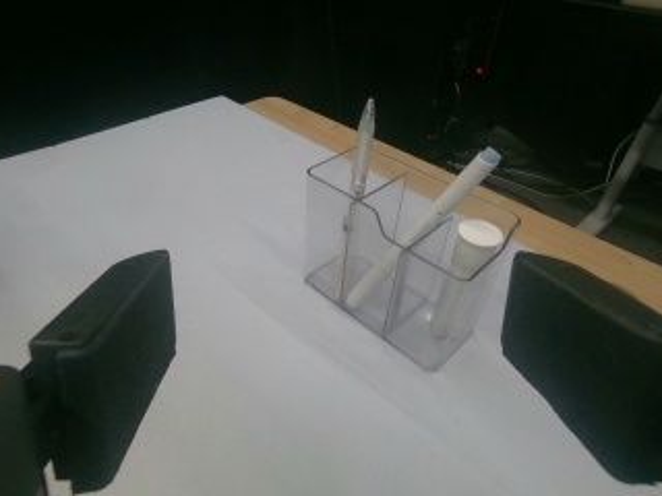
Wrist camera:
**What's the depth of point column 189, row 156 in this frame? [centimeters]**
51.6 cm.

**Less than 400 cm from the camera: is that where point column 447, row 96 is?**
Yep.

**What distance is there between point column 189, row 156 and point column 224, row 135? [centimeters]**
6.7 cm.

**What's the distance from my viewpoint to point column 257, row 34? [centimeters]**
144.2 cm.

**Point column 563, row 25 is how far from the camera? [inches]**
68.3 in.

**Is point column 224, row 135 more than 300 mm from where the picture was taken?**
Yep.

